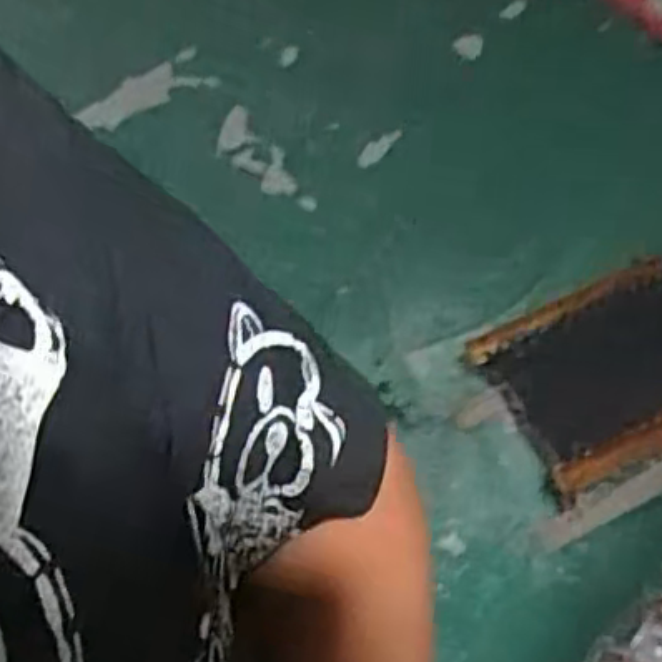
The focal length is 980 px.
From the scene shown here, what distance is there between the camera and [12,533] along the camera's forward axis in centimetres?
19.8

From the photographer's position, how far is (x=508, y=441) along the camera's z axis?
60.17 inches

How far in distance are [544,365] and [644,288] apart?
0.647 ft

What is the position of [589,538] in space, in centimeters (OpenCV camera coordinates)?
(38.9, 31.2, 144.1)

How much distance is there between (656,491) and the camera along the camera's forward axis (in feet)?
4.884

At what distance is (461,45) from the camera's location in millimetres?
2083

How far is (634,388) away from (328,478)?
1.191m

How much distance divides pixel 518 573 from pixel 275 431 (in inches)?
47.27

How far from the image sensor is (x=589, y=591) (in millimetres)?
1399

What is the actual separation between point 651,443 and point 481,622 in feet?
1.180

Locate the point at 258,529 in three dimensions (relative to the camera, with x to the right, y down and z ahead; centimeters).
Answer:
(-2.4, 6.7, 32.6)

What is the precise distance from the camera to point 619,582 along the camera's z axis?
139.6cm

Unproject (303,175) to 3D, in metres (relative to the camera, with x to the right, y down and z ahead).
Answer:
(-0.053, -0.309, 1.985)

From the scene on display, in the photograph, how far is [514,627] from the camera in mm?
1379

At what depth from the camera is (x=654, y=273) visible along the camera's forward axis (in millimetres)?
1385

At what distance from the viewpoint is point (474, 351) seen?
4.522 ft

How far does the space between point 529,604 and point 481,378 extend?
1.200 ft
